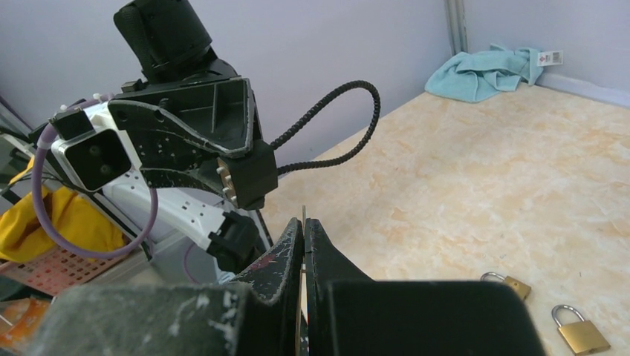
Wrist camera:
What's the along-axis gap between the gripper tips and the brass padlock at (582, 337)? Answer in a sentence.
Along the tool axis, the brass padlock at (582, 337) sits beyond the tool tip by 17 millimetres.
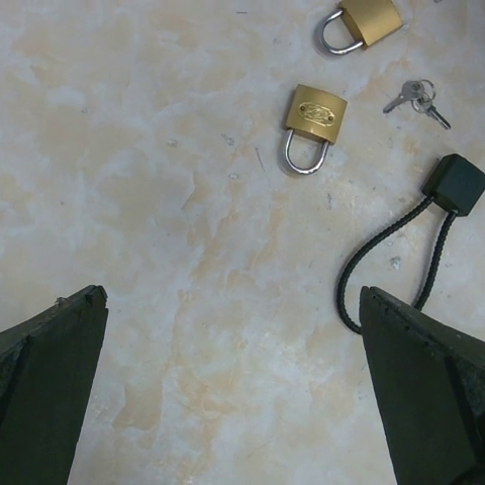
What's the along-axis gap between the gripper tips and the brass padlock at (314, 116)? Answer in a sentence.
Along the tool axis, the brass padlock at (314, 116) sits beyond the tool tip by 172 millimetres.
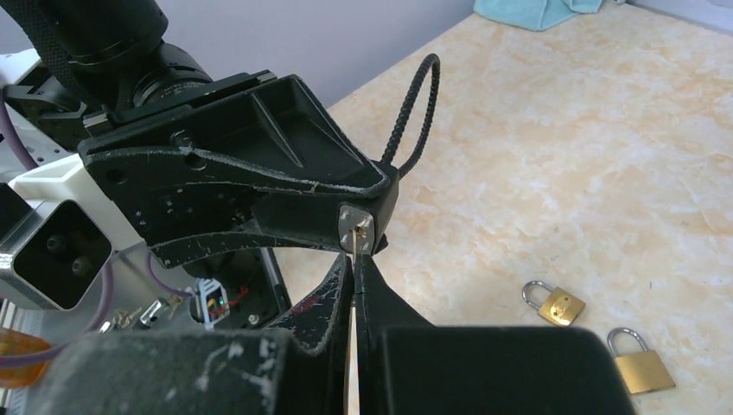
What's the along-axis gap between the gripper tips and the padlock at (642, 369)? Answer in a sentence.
Along the tool axis, the padlock at (642, 369) sits beyond the tool tip by 23 millimetres.
